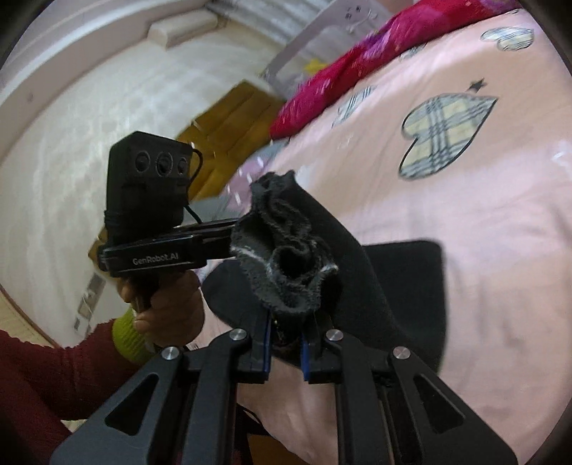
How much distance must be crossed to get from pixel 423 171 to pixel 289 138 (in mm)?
959

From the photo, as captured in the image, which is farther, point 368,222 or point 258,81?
point 258,81

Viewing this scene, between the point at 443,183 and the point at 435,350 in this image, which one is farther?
the point at 443,183

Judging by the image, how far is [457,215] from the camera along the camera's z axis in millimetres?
160

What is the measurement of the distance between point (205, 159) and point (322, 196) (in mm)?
1083

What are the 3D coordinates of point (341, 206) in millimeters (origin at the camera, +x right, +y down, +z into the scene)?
(93, -46, 347)

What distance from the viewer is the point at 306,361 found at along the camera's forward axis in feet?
0.231

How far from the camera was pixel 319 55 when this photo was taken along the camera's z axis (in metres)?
1.289

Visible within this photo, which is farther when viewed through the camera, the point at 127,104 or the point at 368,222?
the point at 127,104

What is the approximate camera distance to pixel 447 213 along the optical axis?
172 millimetres

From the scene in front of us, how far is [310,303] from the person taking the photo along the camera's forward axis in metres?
0.086

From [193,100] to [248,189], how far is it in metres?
1.073

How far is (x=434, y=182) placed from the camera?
0.676 ft

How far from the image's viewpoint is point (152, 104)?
1.180 metres

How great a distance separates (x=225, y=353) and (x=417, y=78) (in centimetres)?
61.6

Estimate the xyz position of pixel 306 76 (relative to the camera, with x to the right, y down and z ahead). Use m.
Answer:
(0.191, -1.333, 1.486)

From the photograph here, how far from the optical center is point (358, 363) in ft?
0.199

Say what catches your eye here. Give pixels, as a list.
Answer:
- dark red sleeve (46, 376)
